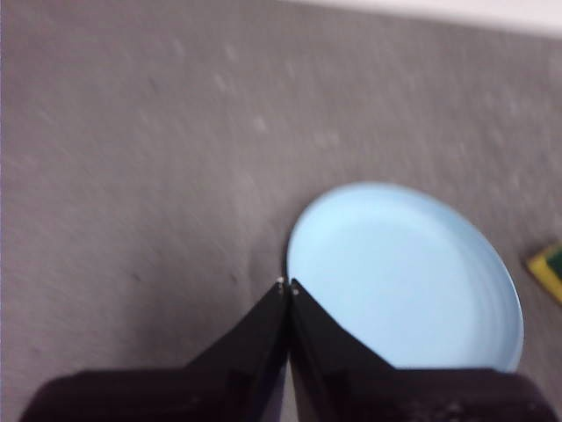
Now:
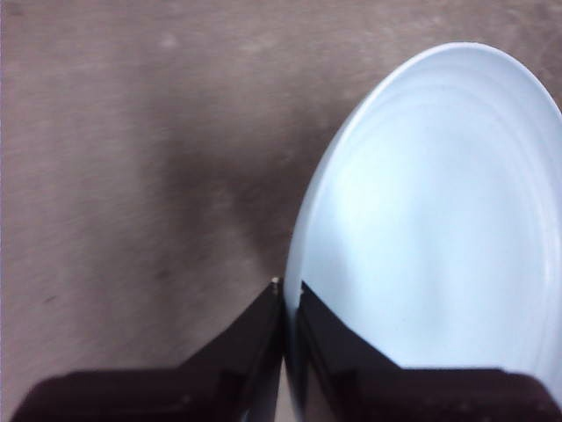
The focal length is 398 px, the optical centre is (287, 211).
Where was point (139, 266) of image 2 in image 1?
[204, 269]
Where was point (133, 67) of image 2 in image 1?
[225, 126]
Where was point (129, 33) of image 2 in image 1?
[225, 104]
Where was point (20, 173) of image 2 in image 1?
[121, 179]
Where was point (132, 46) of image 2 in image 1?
[226, 112]
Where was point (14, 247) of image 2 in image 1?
[101, 232]
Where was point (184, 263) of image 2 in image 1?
[244, 274]
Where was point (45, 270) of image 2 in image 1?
[123, 255]
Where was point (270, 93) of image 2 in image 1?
[329, 164]
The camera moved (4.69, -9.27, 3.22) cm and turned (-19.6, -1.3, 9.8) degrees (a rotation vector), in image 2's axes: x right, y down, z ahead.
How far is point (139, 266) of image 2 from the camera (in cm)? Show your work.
In image 1: (204, 269)
Lens distortion: small
Corrected for the turn = (204, 269) rotated by (19.6, 1.3, -9.8) degrees = (213, 145)
Disparity in y = 145 - 266 = -121 px
Pixels from centre = 145 - 211 = -66 px
Depth = (focal length · move down - pixels from centre · move ahead) / disparity = (398 · (-9.27) - (-66) · 3.22) / (-121) = (-3689.46 - (-212.52)) / (-121) = -3476.94 / (-121) = 28.7 cm
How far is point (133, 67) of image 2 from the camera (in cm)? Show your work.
In image 1: (225, 126)
Lens distortion: small
Corrected for the turn = (225, 126) rotated by (19.6, 1.3, -9.8) degrees = (198, -19)
Disparity in y = -19 - 67 = -86 px
Pixels from centre = -19 - 211 = -230 px
Depth = (focal length · move down - pixels from centre · move ahead) / disparity = (398 · (-9.27) - (-230) · 3.22) / (-86) = (-3689.46 - (-740.6)) / (-86) = -2948.86 / (-86) = 34.3 cm
